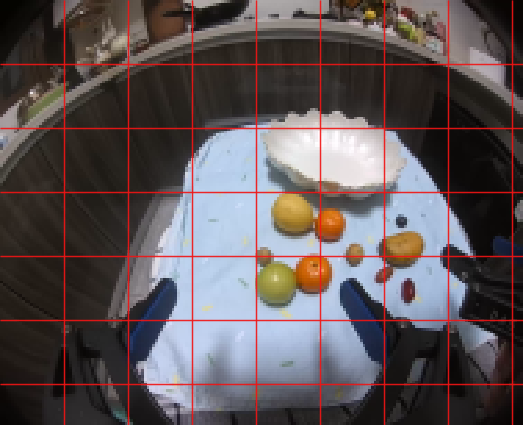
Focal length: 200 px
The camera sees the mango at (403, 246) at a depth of 22.5 centimetres.
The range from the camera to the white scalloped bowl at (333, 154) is 41.1 centimetres.
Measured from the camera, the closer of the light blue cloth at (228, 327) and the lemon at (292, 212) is the light blue cloth.
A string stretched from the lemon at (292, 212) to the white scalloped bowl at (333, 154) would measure 23.3 centimetres.
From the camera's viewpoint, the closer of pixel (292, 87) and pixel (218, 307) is pixel (218, 307).
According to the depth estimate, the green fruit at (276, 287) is 20.8 centimetres from the camera.
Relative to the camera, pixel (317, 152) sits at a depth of 41.8 centimetres.
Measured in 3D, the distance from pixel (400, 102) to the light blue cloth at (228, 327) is 93.0 centimetres.
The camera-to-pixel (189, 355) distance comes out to 19.8 centimetres.
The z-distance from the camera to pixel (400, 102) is 55.2 centimetres.
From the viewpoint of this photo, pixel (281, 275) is 21.3 centimetres away.
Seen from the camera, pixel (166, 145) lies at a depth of 81.9 centimetres.
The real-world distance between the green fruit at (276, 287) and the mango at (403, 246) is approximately 18.5 centimetres.
